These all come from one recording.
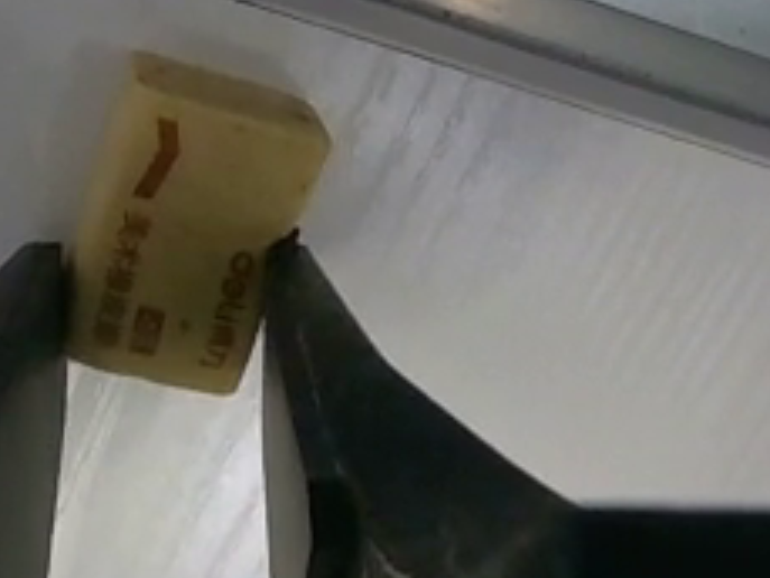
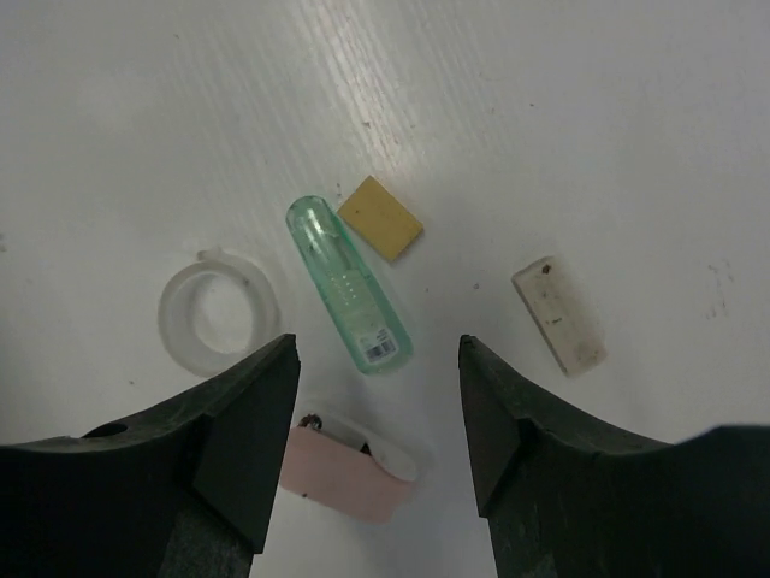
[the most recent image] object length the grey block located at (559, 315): 6cm.
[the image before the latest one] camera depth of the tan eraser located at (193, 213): 14cm.
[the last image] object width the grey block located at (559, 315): 2cm.
